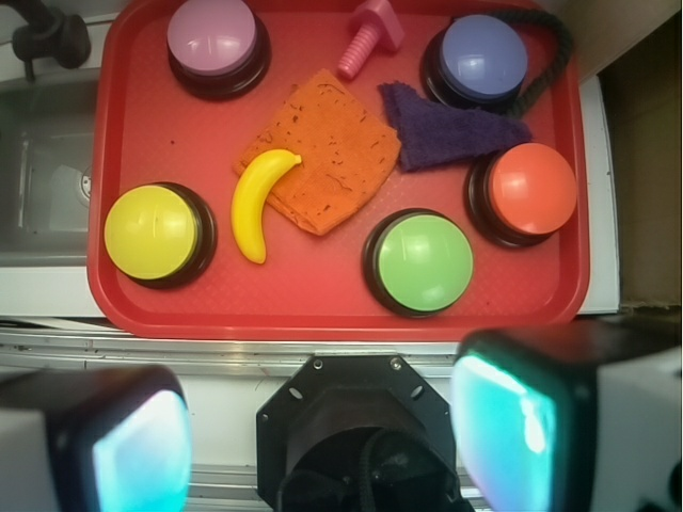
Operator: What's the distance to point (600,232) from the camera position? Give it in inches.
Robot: 11.6 inches
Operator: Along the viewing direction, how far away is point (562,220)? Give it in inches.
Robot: 10.2 inches
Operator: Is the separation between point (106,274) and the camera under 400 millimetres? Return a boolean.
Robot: True
